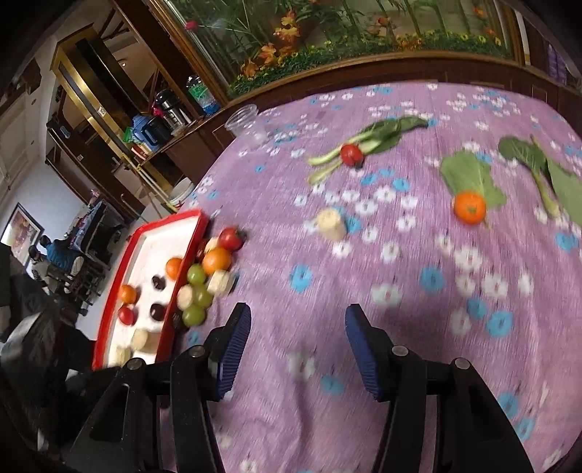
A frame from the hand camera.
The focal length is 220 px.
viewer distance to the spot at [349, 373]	14.9 cm
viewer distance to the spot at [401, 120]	27.8 cm
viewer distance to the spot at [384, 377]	6.4 cm
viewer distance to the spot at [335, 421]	13.1 cm
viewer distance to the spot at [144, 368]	6.2 cm
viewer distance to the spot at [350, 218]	23.0 cm
